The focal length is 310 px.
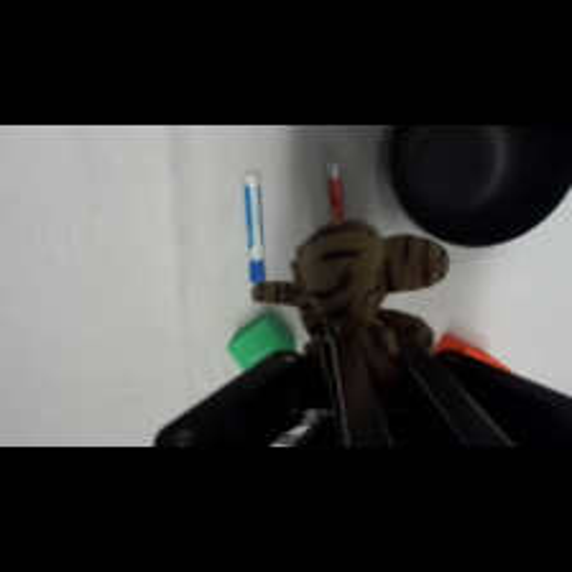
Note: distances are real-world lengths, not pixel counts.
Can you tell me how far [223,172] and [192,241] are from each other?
88 millimetres

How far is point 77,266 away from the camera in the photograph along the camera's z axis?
1.245 feet

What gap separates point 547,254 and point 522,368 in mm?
142

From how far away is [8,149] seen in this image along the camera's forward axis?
1.170 ft

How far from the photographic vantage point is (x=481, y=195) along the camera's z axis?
0.34 metres

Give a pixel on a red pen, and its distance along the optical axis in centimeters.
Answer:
[335, 190], 33.8 centimeters

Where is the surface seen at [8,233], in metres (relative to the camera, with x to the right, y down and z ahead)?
(-0.338, -0.069, 0.375)

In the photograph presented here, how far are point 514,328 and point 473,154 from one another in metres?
0.21

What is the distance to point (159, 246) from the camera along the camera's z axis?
14.61 inches

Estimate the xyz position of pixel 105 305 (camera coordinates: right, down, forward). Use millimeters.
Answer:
(-227, 19, 387)

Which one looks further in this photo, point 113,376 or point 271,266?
point 113,376

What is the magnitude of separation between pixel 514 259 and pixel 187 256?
15.08 inches

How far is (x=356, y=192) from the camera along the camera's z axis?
35.1 cm

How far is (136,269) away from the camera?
14.85 inches

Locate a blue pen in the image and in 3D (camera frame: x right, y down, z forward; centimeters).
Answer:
(254, 228), at (-3.7, -6.9, 34.9)

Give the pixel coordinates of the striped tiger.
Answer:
[358,274]

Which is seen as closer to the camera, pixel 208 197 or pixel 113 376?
pixel 208 197

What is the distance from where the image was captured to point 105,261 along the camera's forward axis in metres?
0.38

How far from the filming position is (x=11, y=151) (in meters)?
0.36
